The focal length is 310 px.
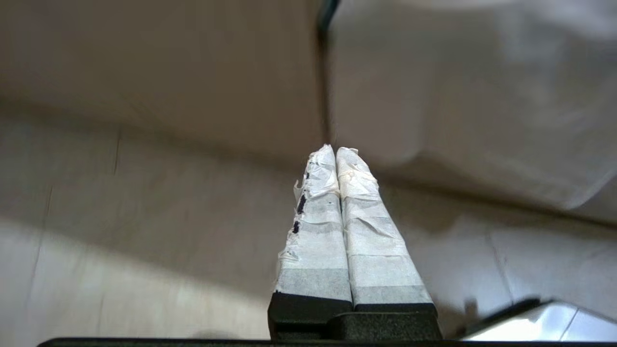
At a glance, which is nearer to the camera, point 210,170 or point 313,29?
point 313,29

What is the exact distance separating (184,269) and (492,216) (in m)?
0.718

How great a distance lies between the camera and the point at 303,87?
44.5 centimetres

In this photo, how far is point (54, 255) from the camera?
78.8 cm

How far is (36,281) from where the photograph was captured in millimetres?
764

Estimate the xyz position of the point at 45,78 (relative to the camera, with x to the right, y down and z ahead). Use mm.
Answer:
(-499, -186, 583)

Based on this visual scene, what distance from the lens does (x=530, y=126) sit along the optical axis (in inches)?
14.19

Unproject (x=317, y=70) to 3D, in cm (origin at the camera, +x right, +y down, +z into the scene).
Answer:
(1.1, -13.9, 40.6)

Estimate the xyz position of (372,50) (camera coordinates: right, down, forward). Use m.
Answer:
(0.072, -0.144, 0.355)

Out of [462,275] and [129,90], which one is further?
[462,275]

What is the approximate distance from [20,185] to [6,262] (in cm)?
22.6

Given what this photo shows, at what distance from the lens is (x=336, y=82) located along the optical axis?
0.393 m

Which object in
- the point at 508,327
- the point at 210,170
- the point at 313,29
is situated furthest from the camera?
the point at 210,170

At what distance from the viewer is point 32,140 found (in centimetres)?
95.4

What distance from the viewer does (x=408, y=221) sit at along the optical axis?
28.25 inches

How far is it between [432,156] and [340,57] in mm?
180

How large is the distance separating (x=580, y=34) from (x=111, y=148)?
3.396 feet

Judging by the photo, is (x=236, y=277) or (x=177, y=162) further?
(x=177, y=162)

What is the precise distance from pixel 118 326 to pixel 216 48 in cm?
65.5

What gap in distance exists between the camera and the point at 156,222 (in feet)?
2.596

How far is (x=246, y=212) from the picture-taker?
77.6 centimetres

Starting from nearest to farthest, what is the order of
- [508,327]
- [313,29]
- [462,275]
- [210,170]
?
[313,29], [508,327], [462,275], [210,170]

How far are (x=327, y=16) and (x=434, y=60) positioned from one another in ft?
0.417
